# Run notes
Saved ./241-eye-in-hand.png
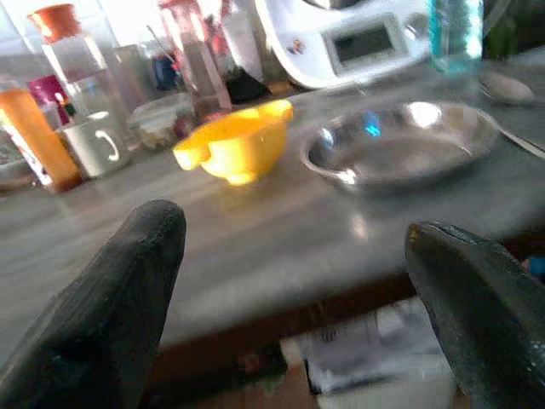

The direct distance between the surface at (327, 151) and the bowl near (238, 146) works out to 3.5 inches.
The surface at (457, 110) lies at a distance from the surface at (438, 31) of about 10.6 inches.
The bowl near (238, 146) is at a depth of 13.1 inches.
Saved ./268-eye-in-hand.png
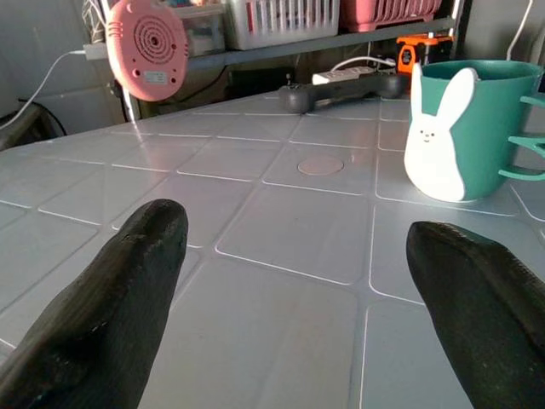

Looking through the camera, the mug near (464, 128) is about 8.9 inches away.
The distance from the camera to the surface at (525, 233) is 9.0 inches.
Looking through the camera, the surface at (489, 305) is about 2.6 inches away.
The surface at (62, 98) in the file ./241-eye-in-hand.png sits 24.7 inches from the camera.
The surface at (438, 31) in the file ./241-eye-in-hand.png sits 19.9 inches from the camera.
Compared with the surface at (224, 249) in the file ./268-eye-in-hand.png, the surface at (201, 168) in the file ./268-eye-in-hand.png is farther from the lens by 5.4 inches.
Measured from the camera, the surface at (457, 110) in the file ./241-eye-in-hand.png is 12.3 inches away.
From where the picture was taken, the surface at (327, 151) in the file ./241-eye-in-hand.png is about 13.7 inches away.
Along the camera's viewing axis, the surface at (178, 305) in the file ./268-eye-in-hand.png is 8.0 inches out.
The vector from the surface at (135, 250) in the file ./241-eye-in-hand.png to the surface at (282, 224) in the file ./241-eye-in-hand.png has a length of 8.5 inches.
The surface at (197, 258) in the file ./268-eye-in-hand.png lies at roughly 9.5 inches from the camera.
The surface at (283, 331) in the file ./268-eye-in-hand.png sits 7.1 inches from the camera.
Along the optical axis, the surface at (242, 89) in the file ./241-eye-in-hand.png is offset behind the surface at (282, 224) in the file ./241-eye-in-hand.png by 17.1 inches.
